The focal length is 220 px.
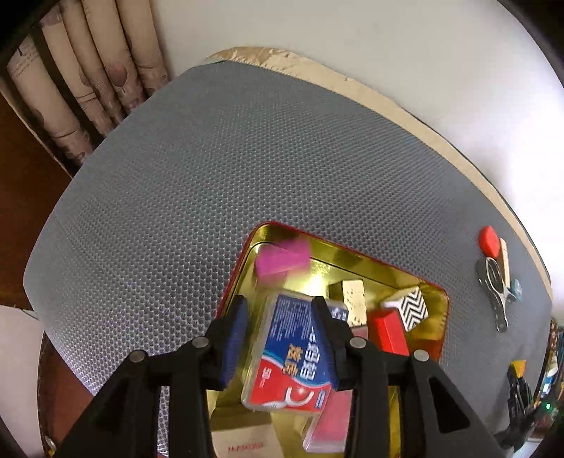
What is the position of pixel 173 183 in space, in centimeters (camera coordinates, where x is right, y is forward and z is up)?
(-10.7, 19.9, 6.1)

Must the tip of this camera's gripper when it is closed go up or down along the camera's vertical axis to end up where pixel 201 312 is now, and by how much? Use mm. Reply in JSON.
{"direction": "down", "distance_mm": 23}

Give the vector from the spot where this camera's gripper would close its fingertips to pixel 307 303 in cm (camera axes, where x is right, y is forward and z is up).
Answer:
(2.0, 0.9, -0.6)

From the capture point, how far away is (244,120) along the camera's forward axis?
0.761 ft

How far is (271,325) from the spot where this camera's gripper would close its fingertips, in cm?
1.9

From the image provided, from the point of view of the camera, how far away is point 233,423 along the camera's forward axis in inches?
4.07

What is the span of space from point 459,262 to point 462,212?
0.273 feet

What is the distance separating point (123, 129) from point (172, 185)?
15.5cm

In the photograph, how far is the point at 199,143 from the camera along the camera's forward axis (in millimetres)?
217

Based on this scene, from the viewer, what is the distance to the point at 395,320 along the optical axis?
0.146 metres

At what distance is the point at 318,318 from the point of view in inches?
3.86

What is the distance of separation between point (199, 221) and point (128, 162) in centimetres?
13.4

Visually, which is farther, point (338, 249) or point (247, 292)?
point (247, 292)

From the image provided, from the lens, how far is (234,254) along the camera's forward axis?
0.183 metres

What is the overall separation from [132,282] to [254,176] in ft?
0.517

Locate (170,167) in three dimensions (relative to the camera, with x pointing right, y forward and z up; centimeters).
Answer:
(-11.6, 20.4, 8.1)

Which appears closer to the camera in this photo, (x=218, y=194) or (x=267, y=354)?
(x=267, y=354)

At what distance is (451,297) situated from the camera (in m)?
0.188

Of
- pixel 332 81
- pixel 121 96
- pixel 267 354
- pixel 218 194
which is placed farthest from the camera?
pixel 121 96

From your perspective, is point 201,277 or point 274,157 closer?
point 201,277

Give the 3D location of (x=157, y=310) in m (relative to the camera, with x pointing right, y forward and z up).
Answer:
(-0.104, 0.161, -0.059)

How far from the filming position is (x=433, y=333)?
139 mm

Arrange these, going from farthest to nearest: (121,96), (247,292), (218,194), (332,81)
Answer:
(121,96) > (332,81) > (218,194) > (247,292)

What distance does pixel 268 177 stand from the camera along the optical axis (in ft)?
0.685

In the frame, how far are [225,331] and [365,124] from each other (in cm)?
29.9

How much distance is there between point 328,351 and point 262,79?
353mm

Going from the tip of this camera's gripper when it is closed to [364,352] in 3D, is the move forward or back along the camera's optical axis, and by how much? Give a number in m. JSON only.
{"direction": "back", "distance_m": 0.062}
